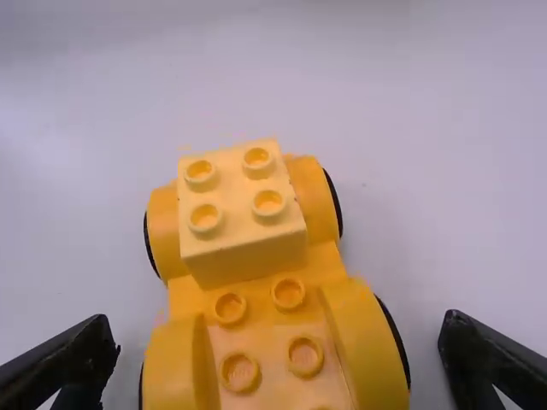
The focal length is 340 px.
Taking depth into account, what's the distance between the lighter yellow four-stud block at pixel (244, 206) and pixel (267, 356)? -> Approximately 3.7 centimeters
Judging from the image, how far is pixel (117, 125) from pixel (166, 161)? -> Approximately 4.6 centimeters
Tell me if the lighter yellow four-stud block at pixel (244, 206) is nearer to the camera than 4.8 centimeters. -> No
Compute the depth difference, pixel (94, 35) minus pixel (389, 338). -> Approximately 18.2 centimeters
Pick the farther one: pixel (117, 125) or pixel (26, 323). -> Pixel (117, 125)
